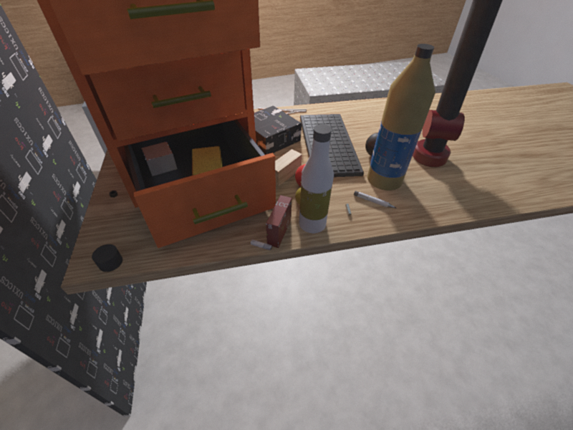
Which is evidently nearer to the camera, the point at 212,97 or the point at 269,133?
the point at 212,97

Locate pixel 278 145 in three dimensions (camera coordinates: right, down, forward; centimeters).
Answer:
(-2.1, -19.1, 85.9)

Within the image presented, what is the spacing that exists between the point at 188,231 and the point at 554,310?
67.06 inches

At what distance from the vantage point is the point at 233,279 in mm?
1531

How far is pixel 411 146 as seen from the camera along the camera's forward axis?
26.57 inches

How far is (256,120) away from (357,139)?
30.0 centimetres

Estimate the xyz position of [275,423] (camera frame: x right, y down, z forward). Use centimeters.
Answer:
(-4.0, 75.1, 111.9)

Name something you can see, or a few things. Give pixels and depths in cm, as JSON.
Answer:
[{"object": "keyboard", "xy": [338, 145], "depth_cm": 86.4}, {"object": "block", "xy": [287, 166], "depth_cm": 75.4}, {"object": "bottle", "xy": [316, 183], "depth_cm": 56.2}, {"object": "box", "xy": [276, 130], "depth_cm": 83.6}]

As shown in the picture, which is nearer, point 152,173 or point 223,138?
point 152,173

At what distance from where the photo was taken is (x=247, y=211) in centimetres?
65.4

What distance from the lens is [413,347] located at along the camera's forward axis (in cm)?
131.5

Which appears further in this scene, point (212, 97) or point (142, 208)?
point (212, 97)

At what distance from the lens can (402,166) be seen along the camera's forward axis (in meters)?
0.710

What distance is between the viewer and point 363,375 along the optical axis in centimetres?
123.4

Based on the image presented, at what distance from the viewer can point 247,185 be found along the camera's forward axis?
60.8 cm

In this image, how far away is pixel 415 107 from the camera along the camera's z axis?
605 mm

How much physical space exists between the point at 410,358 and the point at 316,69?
5.603ft

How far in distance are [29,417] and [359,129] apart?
153.1 cm
